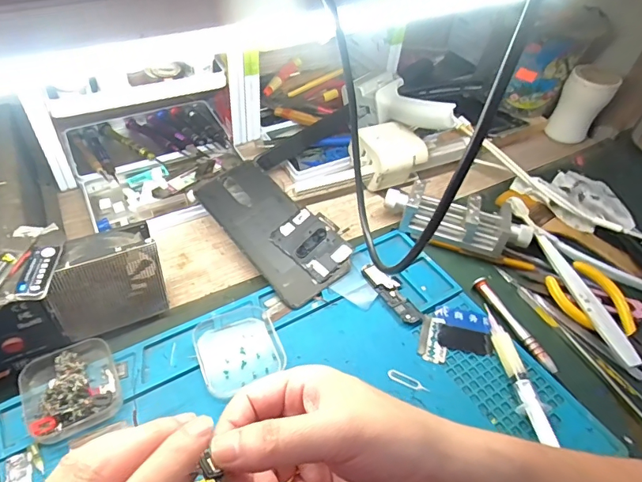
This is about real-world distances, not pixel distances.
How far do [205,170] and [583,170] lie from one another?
447mm

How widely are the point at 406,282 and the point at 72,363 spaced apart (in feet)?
0.930

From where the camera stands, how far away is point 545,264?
0.435 metres

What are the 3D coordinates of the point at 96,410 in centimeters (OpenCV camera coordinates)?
(-15.7, 11.9, 29.8)

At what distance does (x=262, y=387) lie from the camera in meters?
0.250

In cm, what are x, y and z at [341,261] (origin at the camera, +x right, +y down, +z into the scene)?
(1.7, 1.9, 40.8)

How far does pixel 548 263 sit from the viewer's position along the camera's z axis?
0.433m

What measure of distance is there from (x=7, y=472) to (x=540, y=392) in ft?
1.246

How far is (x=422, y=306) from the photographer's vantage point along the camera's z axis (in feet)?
1.300

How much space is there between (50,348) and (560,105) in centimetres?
62.4

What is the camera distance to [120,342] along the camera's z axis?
1.140 ft

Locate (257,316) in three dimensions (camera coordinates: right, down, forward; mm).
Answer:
(-54, 64, 369)

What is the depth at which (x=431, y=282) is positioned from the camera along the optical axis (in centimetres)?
41.5

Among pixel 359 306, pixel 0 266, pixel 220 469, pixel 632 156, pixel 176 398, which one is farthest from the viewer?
pixel 632 156

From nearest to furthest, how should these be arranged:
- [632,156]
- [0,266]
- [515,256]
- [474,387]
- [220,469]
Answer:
[220,469], [0,266], [474,387], [515,256], [632,156]

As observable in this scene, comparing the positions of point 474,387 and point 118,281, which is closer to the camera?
point 118,281

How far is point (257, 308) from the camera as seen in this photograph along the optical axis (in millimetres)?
374

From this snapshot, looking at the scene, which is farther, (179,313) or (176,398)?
(179,313)

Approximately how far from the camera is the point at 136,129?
542mm

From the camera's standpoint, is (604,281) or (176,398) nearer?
(176,398)

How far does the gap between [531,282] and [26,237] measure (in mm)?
425

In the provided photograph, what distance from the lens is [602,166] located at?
1.852 feet

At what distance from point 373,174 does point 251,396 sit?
301 millimetres
